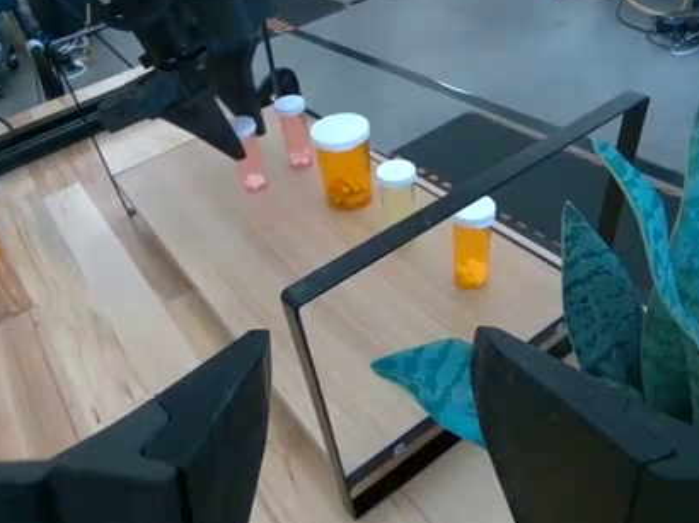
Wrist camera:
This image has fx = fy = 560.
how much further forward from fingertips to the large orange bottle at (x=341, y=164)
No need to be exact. The remaining forward travel before the fingers are even with the large orange bottle at (x=341, y=164) is 32 centimetres.
